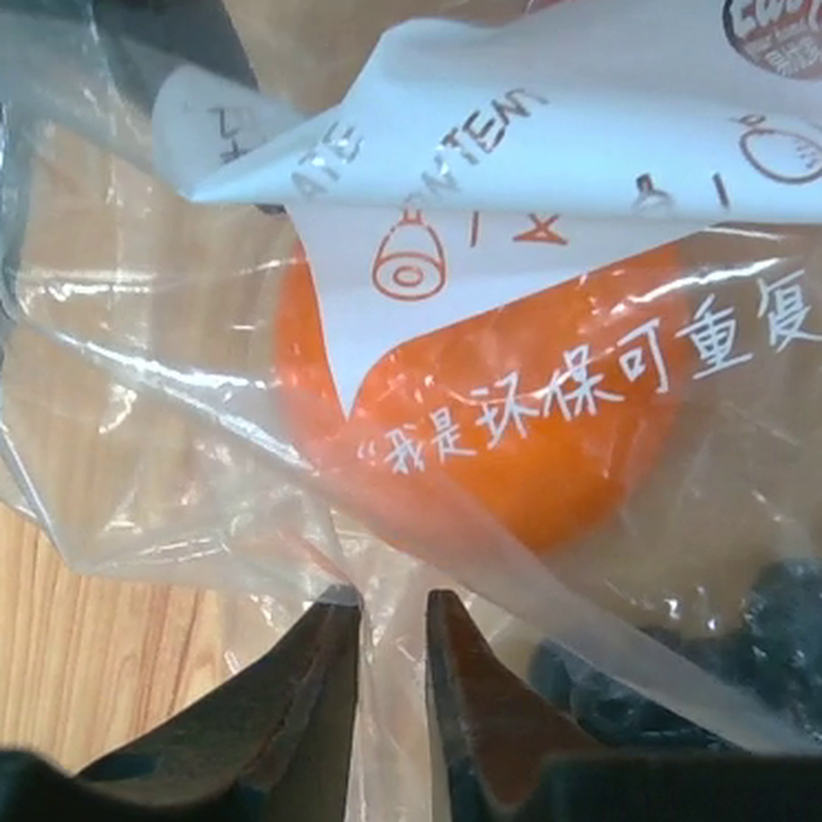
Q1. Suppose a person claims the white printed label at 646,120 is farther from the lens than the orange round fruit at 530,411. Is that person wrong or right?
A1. wrong

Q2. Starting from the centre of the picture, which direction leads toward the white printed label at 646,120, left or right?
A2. right

